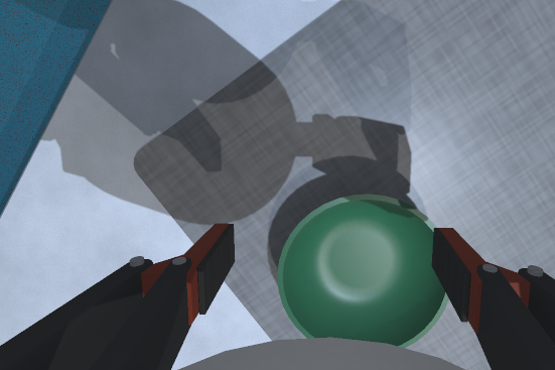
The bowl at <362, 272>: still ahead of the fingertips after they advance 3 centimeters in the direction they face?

yes

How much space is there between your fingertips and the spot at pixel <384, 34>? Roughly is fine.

about 12 centimeters

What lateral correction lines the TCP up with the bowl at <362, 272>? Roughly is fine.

2 centimeters right

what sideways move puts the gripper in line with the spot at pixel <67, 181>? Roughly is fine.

16 centimeters left

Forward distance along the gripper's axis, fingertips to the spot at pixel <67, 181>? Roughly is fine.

about 5 centimeters

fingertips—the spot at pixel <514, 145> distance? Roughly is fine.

about 13 centimeters

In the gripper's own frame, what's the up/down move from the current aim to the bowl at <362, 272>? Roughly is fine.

4 centimeters down

